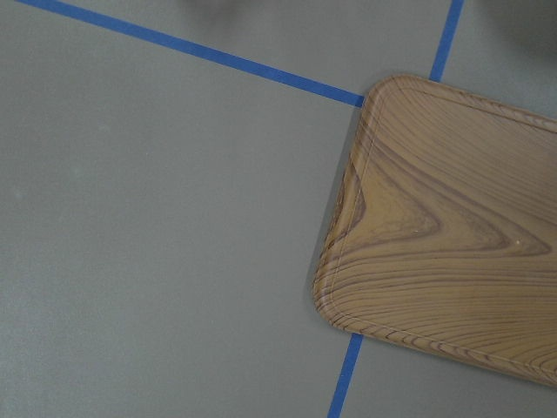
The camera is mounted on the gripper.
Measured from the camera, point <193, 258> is 32.7 centimetres away.
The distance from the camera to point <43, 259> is 32.1 centimetres.
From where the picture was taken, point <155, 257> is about 32.5 centimetres away.
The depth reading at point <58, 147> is 32.1 centimetres.
